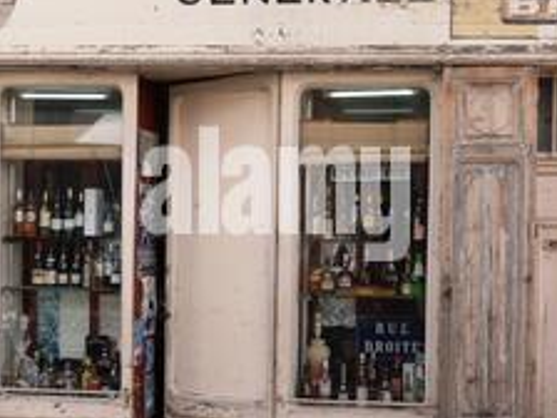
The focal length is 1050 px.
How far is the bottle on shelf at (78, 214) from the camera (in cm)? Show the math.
Endpoints: (81, 191), (81, 232)
True size ~ 28.8 cm
Apparent size = 232 - 191 = 41 px
Distance = focal length * true size / apparent size = 1050 * 28.8 / 41 = 737.6 cm
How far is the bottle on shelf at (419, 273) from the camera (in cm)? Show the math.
Endpoints: (418, 252), (418, 298)
True size ~ 30.2 cm
Apparent size = 298 - 252 = 46 px
Distance = focal length * true size / apparent size = 1050 * 30.2 / 46 = 689.3 cm
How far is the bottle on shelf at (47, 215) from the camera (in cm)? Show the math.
Endpoints: (44, 190), (47, 233)
True size ~ 30.2 cm
Apparent size = sqrt((47 - 44)**2 + (233 - 190)**2) = 43 px
Distance = focal length * true size / apparent size = 1050 * 30.2 / 43 = 737.4 cm
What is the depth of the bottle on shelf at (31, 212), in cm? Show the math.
Endpoints: (31, 190), (28, 239)
True size ~ 34.3 cm
Apparent size = sqrt((31 - 28)**2 + (239 - 190)**2) = 49 px
Distance = focal length * true size / apparent size = 1050 * 34.3 / 49 = 735.0 cm
